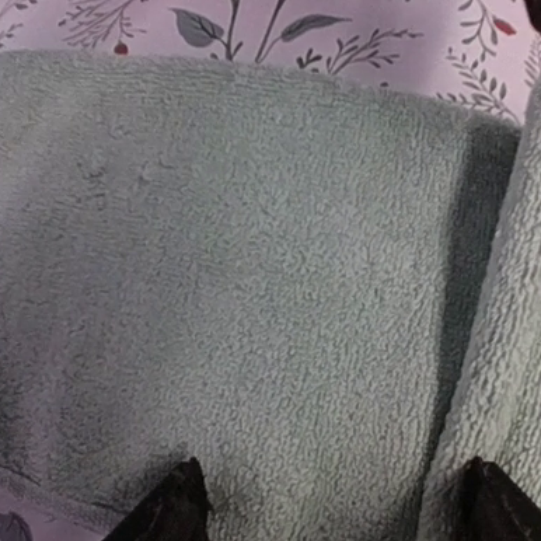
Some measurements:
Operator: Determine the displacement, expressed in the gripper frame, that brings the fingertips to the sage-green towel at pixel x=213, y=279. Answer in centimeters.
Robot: 2.9 centimeters to the left, then 3.2 centimeters up, then 3.5 centimeters forward.
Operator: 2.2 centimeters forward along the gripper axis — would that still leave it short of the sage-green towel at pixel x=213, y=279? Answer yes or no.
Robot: yes
